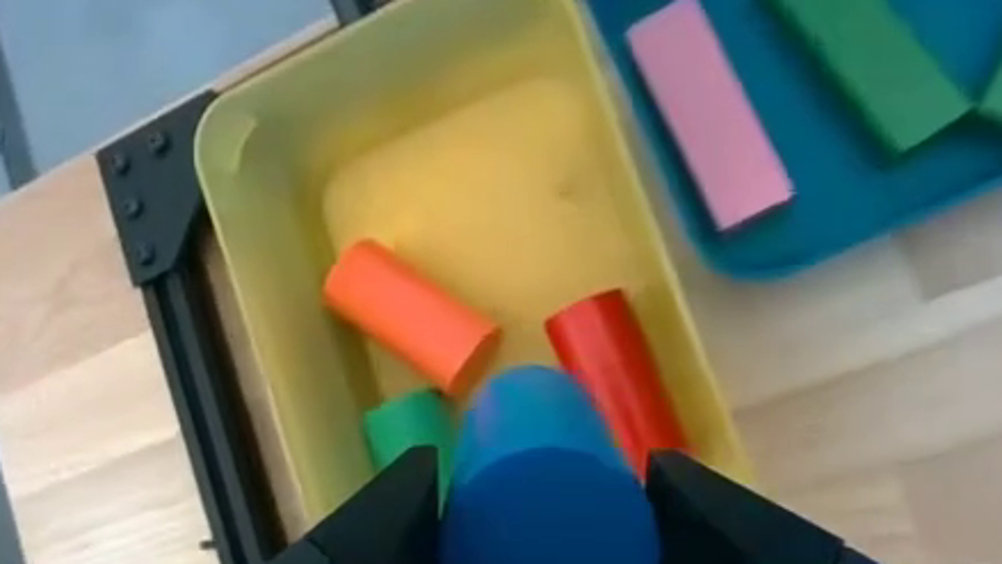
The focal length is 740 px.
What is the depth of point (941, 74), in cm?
21.6
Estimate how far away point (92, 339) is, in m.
0.331
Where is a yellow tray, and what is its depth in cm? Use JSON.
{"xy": [427, 138], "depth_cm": 28.2}
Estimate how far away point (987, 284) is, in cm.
22.7
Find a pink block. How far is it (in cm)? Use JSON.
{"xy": [690, 76], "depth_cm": 24.1}
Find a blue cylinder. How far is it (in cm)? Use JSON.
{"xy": [548, 530], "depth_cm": 8.6}
